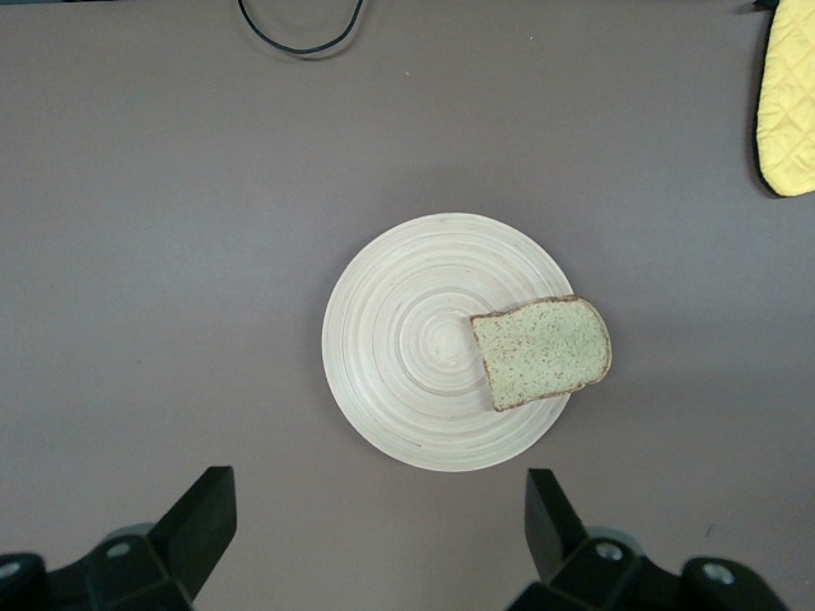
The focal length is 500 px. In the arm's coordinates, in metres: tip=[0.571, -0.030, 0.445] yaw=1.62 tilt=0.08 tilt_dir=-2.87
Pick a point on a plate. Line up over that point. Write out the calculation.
Plate: pixel (403, 365)
Spot straight below the gripper: (410, 358)
Offset right in the picture ≈ -0.009 m
Offset up in the picture ≈ -0.009 m
Picture right, in the arm's axes = (cos(yaw), sin(yaw)) = (cos(1.62), sin(1.62)) = (-0.049, 0.999)
Picture up, in the arm's axes = (-sin(yaw), cos(yaw)) = (-0.999, -0.049)
Move = offset right · picture right + offset up · picture up = -0.009 · (-0.049, 0.999) + (-0.009) · (-0.999, -0.049) = (0.009, -0.009) m
New position = tip + move = (0.571, -0.030) + (0.009, -0.009) = (0.580, -0.039) m
Length of the move = √(0.009² + (-0.009)²) = 0.013 m
Lined up to begin with (within 0.02 m)? 0.013 < 0.02, so yes
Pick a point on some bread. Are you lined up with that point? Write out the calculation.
Bread: pixel (544, 349)
Spot straight below the gripper: (410, 358)
Offset right in the picture ≈ 0.153 m
Offset up in the picture ≈ 0.012 m
Picture right, in the arm's axes = (cos(yaw), sin(yaw)) = (cos(1.62), sin(1.62)) = (-0.049, 0.999)
Picture up, in the arm's axes = (-sin(yaw), cos(yaw)) = (-0.999, -0.049)
Move = offset right · picture right + offset up · picture up = 0.153 · (-0.049, 0.999) + 0.012 · (-0.999, -0.049) = (-0.019, 0.152) m
New position = tip + move = (0.571, -0.030) + (-0.019, 0.152) = (0.552, 0.122) m
Length of the move = √((-0.019)² + 0.152²) = 0.153 m
Lined up (within 0.02 m)? 0.153 ≥ 0.02, so no
